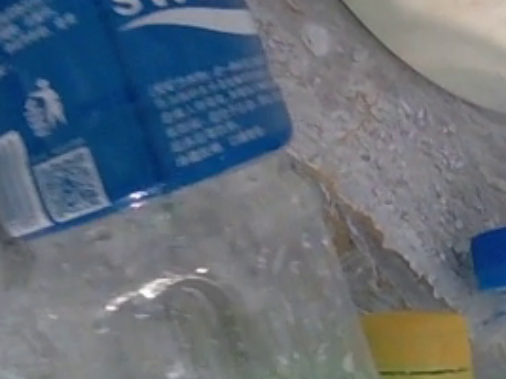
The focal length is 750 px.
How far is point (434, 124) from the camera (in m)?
0.247
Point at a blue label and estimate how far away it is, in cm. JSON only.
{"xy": [114, 71], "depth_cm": 13.1}
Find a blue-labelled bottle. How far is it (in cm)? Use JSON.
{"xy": [198, 317], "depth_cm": 13.3}
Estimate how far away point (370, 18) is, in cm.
23.5
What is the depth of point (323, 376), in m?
0.141
